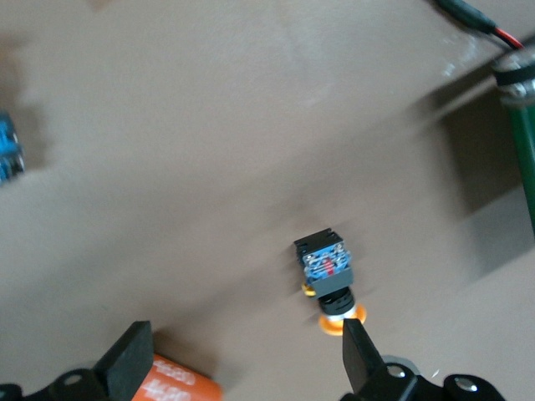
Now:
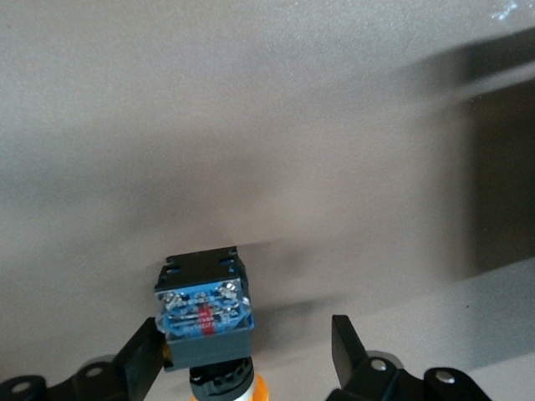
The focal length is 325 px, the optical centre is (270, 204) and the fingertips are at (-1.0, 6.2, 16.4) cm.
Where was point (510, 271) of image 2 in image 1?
[491, 208]
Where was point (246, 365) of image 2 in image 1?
[350, 291]
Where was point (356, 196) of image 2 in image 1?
[391, 184]
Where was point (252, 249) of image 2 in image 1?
[339, 226]
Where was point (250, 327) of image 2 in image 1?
[351, 266]
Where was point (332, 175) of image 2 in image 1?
[376, 175]
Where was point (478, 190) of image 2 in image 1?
[459, 165]
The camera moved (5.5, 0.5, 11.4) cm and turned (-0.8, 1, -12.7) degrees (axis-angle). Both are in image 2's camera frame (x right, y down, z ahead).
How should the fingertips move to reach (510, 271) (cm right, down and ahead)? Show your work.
Same point in image 1: (491, 208)
Lens distortion: small
Without the rotation = (491, 208) rotated by (0.8, -1, 12.7) degrees = (477, 251)
Parallax in x = 477 - 510 = -33 px
Pixels from centre = 477 - 270 = 207 px
Depth = (focal length · move right - pixels from centre · move ahead) / parallax = (325 · 5.5 - 207 · 11.4) / (-33) = (1787.5 - 2359.8) / (-33) = -572.3 / (-33) = 17.3 cm
Right of the camera ≈ 12.9 cm
Down from the camera ≈ 3.7 cm
From the fingertips = (right, down, depth) - fingertips = (12.9, 3.7, 17.3) - (-1.0, 6.2, 16.4) = (13.9, -2.5, 0.9) cm
Between the fingers? no
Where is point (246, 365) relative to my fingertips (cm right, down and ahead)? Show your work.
Same point in image 1: (350, 291)
Lens distortion: small
Without the rotation = (350, 291) rotated by (0.8, -1, 12.7) degrees = (323, 301)
Parallax in x = 323 - 246 = 77 px
Pixels from centre = 323 - 270 = 53 px
Depth = (focal length · move right - pixels from centre · move ahead) / parallax = (325 · 5.5 - 53 · 11.4) / 77 = (1787.5 - 604.2) / 77 = 1183.3 / 77 = 15.4 cm
Right of the camera = (x - centre x) · depth / focal length = (246 - 270) · 15.4 / 325 = -1.1 cm
Down from the camera = (y - centre y) · depth / focal length = (365 - 204) · 15.4 / 325 = 7.6 cm
From the fingertips = (right, down, depth) - fingertips = (-1.1, 7.6, 15.4) - (-1.0, 6.2, 16.4) = (-0.1, 1.4, -1.0) cm
Between the fingers? maybe
